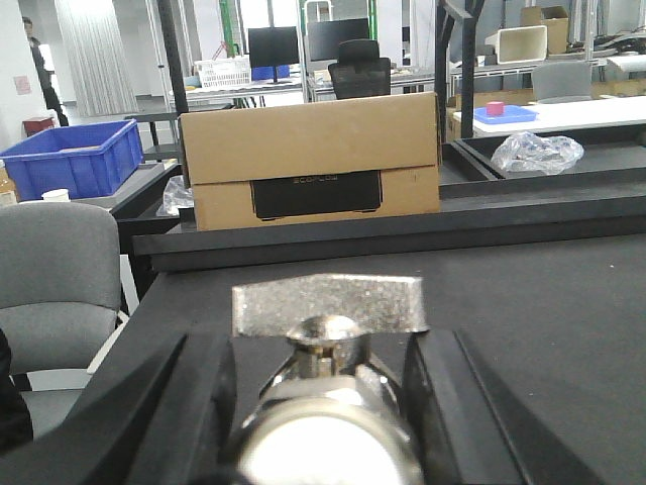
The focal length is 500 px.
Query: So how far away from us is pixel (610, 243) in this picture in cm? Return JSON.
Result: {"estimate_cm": 90.3}
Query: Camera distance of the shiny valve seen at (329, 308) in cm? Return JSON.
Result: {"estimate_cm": 10.5}
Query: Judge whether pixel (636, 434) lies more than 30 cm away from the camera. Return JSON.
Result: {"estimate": true}
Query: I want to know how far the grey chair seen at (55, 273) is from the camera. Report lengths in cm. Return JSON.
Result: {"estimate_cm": 115.3}
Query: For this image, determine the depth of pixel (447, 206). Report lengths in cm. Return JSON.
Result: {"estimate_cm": 106.8}
